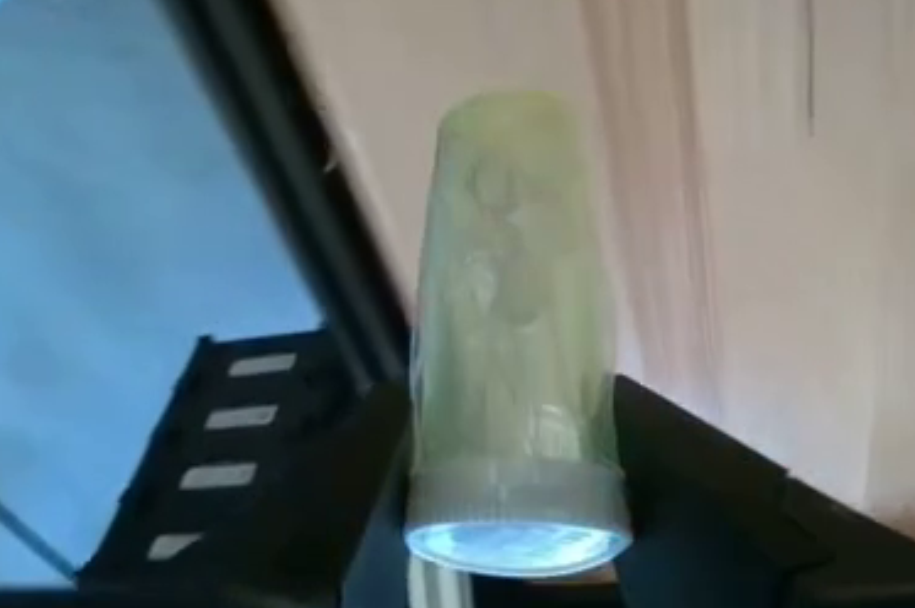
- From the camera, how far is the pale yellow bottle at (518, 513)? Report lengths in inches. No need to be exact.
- about 3 inches
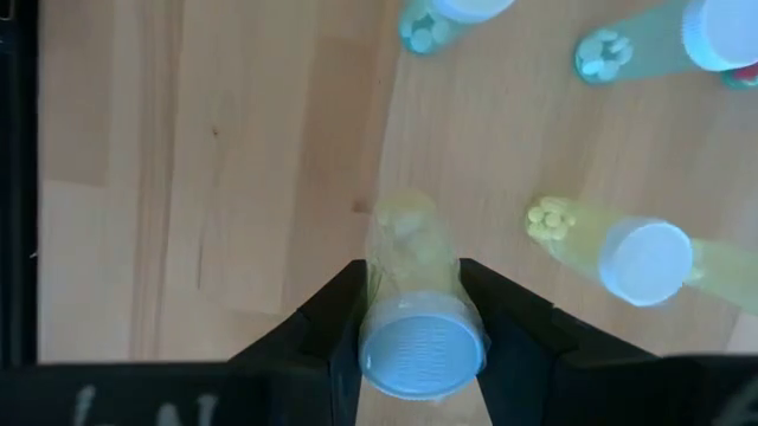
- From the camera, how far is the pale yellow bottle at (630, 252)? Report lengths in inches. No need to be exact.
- about 4 inches
